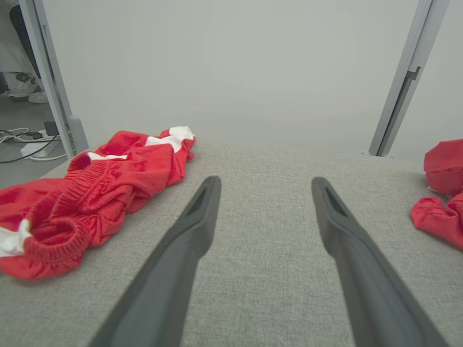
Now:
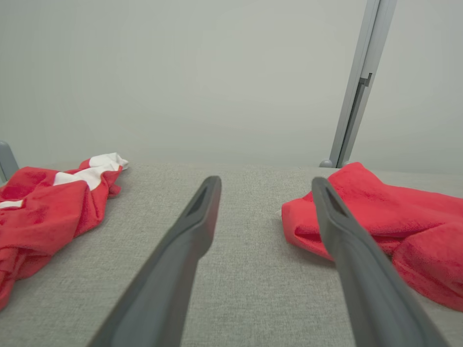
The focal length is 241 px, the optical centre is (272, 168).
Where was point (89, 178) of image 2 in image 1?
[172, 143]
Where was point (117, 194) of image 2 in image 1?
[191, 160]
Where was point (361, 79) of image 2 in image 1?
[408, 72]
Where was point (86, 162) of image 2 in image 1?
[166, 131]
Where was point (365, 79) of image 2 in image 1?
[413, 72]
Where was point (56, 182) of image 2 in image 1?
[147, 144]
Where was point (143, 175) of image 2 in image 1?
[208, 147]
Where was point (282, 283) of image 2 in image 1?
hidden
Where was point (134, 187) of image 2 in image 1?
[203, 155]
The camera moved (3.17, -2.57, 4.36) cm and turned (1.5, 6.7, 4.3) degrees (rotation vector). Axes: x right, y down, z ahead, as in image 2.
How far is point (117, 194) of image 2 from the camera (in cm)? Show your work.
Match in image 1: (191, 160)
Lens distortion: small
Without the rotation = (191, 160) rotated by (-1.5, -6.7, -4.3) degrees = (158, 174)
Parallax in x = 158 - 117 = 41 px
Pixels from centre = 158 - 272 = -114 px
Depth = (focal length * move right - pixels from centre * move ahead) / parallax = (241 * 3.17 - (-114) * 4.36) / 41 = (763.97 - (-497.04)) / 41 = 1261.01 / 41 = 30.8 cm
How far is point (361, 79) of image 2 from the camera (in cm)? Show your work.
Match in image 1: (408, 72)
Lens distortion: small
Without the rotation = (408, 72) rotated by (-1.5, -6.7, -4.3) degrees = (365, 76)
Parallax in x = 365 - 361 = 4 px, too small to triangulate
Estimated depth: about 64.5 cm
